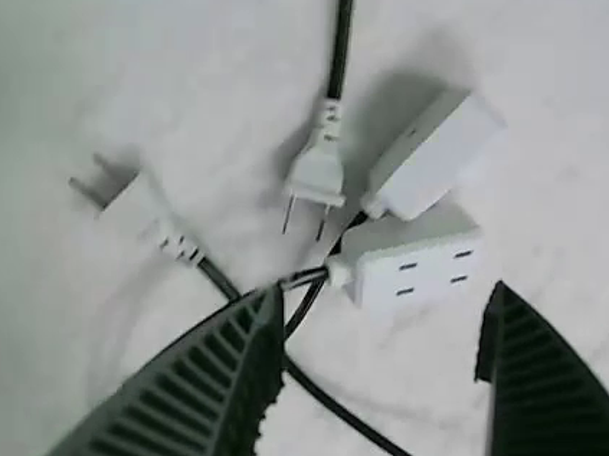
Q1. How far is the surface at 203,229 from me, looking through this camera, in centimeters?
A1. ~24.7 centimeters.

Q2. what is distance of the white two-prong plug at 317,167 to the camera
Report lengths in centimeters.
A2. ~23.3 centimeters.

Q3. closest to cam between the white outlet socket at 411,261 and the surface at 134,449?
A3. The surface at 134,449.

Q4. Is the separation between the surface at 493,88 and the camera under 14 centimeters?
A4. No.

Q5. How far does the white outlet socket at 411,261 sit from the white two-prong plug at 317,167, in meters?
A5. ~0.047 meters.

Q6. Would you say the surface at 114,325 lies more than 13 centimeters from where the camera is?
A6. Yes.

